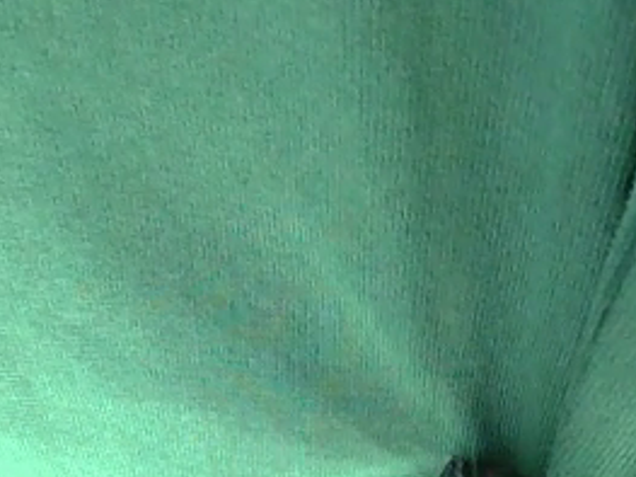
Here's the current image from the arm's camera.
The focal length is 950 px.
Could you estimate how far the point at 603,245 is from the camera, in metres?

approximately 0.103 metres

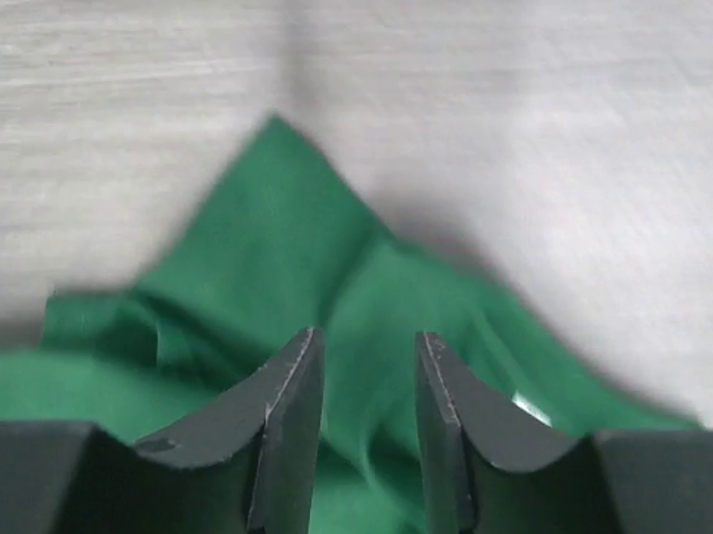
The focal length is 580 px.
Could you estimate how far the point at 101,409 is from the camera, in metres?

approximately 0.239 metres

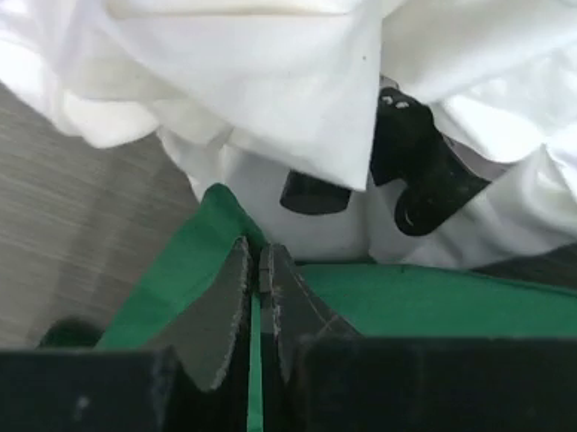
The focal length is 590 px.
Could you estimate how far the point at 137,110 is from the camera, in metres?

approximately 0.185 metres

